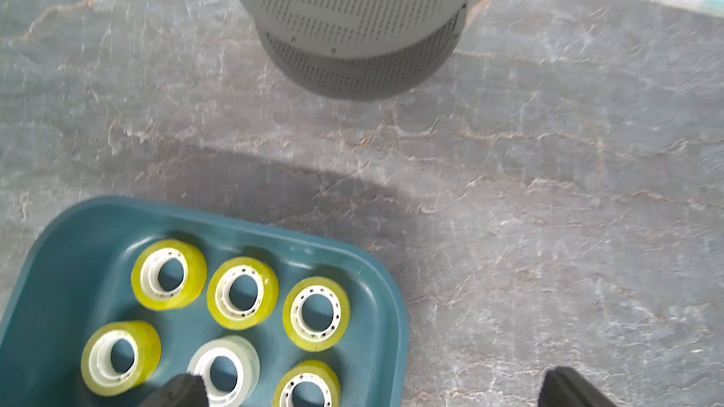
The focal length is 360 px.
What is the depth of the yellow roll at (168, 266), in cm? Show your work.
Real size ~ 4.9 cm
Opposite edges: (165, 240), (173, 308)
Size in pixels = sqrt((173 - 165)**2 + (308 - 240)**2) = 68 px
Distance from the camera = focal length * real size / size in pixels = 360 * 4.9 / 68 = 25.9 cm
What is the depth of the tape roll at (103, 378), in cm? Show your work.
Real size ~ 4.6 cm
Opposite edges: (106, 325), (134, 387)
Size in pixels = sqrt((134 - 106)**2 + (387 - 325)**2) = 68 px
Distance from the camera = focal length * real size / size in pixels = 360 * 4.6 / 68 = 24.4 cm
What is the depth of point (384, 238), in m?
0.29
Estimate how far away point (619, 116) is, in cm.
30.6
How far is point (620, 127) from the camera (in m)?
0.30
